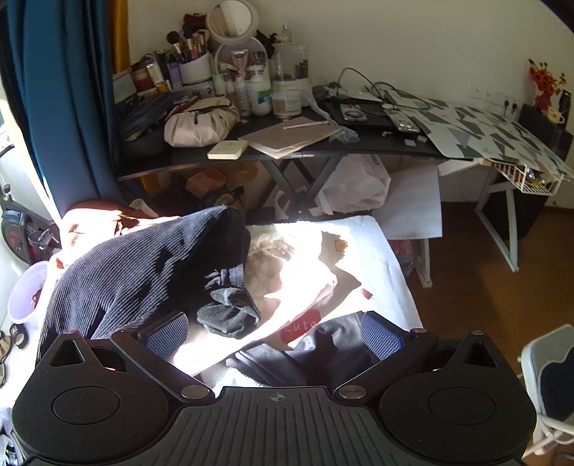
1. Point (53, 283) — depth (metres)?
about 0.482 m
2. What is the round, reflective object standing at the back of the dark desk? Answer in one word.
Mirror
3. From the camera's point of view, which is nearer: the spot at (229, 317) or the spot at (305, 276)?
the spot at (229, 317)
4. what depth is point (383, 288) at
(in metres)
about 0.607 m
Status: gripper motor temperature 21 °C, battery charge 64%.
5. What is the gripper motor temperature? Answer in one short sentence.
The gripper motor temperature is 21 °C.
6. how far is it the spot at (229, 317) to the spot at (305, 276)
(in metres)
about 0.197 m
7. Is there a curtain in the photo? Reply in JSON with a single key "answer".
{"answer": "yes"}
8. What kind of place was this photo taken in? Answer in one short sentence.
It was taken in a cluttered room with a desk against the wall.
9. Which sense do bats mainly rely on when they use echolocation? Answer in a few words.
Their sense of hearing
